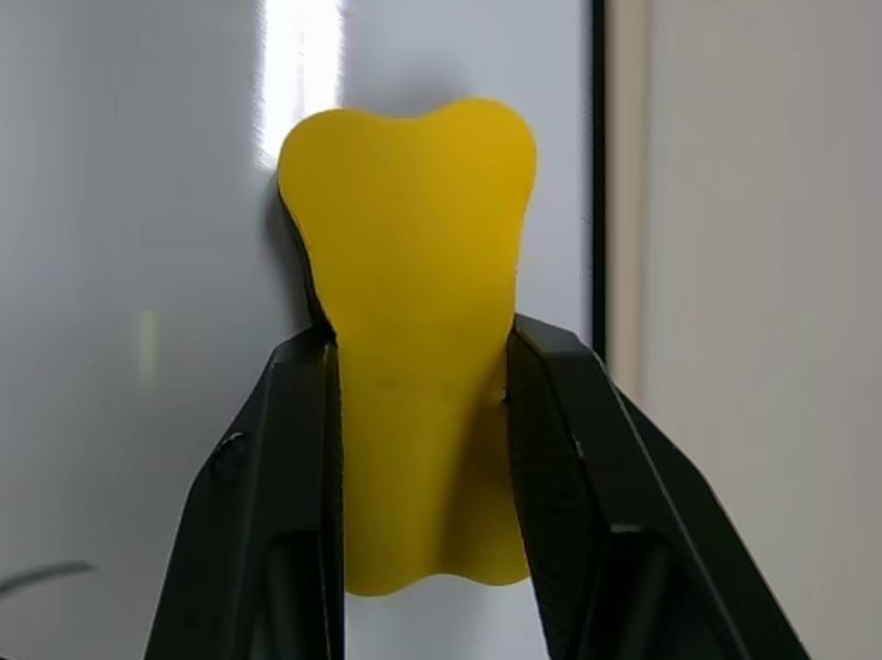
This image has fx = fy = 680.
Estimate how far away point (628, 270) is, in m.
0.12
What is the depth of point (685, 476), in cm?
6.7
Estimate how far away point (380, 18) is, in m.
0.11
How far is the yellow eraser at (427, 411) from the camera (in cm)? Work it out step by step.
Actual size: about 6.3 cm
Endpoints: (404, 119), (441, 573)
Apparent size = sqrt((441 - 404)^2 + (573 - 119)^2) = 456 px
Distance = focal length * actual size / apparent size = 680 * 6.3 / 456 = 9.4 cm
